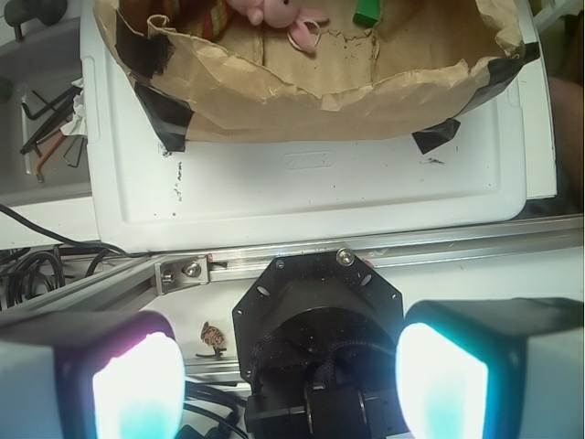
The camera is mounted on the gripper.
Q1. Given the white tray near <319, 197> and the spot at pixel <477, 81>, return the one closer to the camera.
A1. the spot at pixel <477, 81>

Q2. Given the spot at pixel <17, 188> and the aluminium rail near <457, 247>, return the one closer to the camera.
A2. the aluminium rail near <457, 247>

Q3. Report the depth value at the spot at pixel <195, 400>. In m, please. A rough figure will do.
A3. 0.33m from the camera.

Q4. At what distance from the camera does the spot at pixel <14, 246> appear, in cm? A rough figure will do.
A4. I'd say 32cm.

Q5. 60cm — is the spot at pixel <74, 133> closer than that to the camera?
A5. Yep

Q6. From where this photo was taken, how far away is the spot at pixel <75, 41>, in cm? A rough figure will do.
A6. About 33cm from the camera.

